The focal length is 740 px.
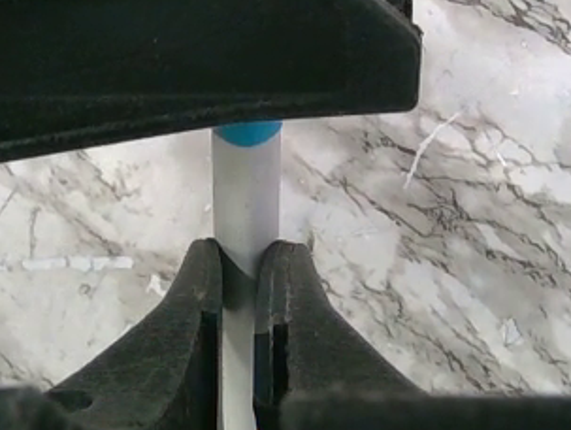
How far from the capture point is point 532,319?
298 millimetres

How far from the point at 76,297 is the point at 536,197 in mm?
218

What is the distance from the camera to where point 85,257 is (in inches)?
14.36

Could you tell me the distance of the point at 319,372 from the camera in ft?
0.27

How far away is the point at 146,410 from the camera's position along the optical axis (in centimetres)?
7.1

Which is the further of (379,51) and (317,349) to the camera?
(379,51)

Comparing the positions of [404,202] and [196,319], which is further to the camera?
[404,202]

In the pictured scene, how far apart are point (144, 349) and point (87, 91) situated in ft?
0.14

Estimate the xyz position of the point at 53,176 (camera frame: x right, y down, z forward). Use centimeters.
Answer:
(-11.7, -2.0, 37.4)

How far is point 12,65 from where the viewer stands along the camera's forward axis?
0.366 ft

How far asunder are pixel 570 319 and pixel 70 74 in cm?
24.0

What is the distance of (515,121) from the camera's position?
304 mm

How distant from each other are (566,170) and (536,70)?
0.04 meters

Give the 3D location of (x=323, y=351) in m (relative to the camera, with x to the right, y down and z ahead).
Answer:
(0.005, 0.016, 0.090)

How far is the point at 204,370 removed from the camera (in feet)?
0.29

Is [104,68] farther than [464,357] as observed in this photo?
No

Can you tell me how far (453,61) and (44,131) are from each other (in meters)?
0.23

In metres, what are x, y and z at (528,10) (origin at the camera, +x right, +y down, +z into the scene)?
(0.102, -0.086, 0.305)

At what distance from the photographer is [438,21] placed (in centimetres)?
31.7

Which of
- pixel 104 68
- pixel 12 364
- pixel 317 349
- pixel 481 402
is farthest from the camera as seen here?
pixel 12 364

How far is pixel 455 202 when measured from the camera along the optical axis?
310mm

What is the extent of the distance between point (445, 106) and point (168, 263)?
145mm

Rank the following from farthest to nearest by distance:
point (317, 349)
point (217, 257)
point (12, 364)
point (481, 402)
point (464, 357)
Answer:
point (12, 364) > point (464, 357) > point (217, 257) > point (317, 349) > point (481, 402)
